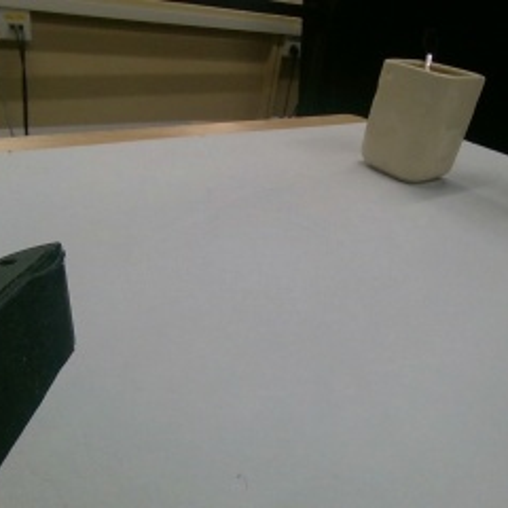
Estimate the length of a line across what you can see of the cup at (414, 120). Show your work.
Physical size ≈ 9.8 cm
Edges: (371, 108), (465, 134)
Size in pixels = √((465 − 371)² + (134 − 108)²) = 98 px
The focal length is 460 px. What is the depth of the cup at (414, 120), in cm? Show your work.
Depth = focal length × physical size / size in pixels = 460 × 9.8 / 98 = 46.0 cm
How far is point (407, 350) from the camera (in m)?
0.245
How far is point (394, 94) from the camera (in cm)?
45.2
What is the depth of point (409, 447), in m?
0.191
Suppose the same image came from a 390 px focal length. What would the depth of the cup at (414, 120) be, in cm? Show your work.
Depth = focal length × physical size / size in pixels = 390 × 9.8 / 98 = 39.0 cm
